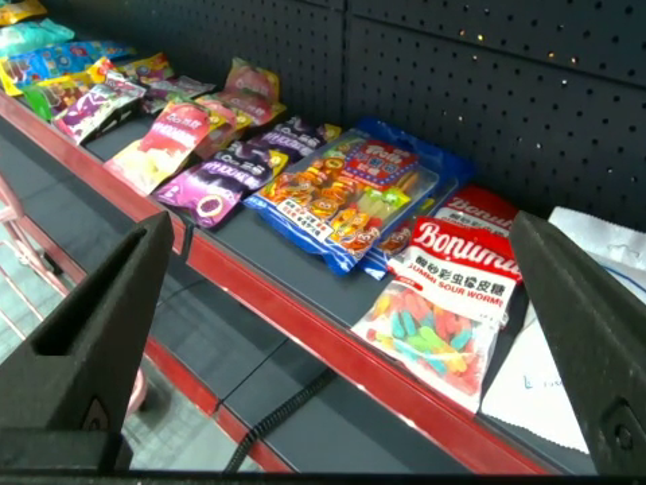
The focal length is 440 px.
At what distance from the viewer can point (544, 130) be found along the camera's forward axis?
48.9 cm

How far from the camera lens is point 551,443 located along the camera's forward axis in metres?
0.35

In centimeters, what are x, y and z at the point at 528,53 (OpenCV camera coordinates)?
(20.6, -19.0, 45.5)

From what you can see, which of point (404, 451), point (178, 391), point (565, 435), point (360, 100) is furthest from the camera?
point (178, 391)

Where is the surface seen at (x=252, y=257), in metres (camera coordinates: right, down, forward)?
(-0.077, 0.017, 0.487)

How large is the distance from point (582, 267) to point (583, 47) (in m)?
0.42

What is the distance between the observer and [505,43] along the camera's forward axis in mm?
465

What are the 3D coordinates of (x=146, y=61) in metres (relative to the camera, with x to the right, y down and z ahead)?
(-0.345, -0.354, 0.858)

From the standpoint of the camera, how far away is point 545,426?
35.3 centimetres

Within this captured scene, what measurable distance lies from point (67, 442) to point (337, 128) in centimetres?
59.2

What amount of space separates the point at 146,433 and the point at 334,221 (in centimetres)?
64.4

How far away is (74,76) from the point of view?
2.566ft

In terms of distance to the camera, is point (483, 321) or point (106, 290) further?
point (483, 321)

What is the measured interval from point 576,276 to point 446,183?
45.7 cm

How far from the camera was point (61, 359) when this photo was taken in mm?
75

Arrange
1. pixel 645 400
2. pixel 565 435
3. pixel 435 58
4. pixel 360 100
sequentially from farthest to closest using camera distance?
pixel 360 100, pixel 435 58, pixel 565 435, pixel 645 400

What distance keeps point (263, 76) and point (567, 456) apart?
635 mm

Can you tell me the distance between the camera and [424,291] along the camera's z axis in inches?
16.31

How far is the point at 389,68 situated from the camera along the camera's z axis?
56.7 centimetres

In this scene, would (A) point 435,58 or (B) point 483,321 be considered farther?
(A) point 435,58

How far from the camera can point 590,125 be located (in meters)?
0.46

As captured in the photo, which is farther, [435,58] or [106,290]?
[435,58]

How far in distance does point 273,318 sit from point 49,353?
398 millimetres
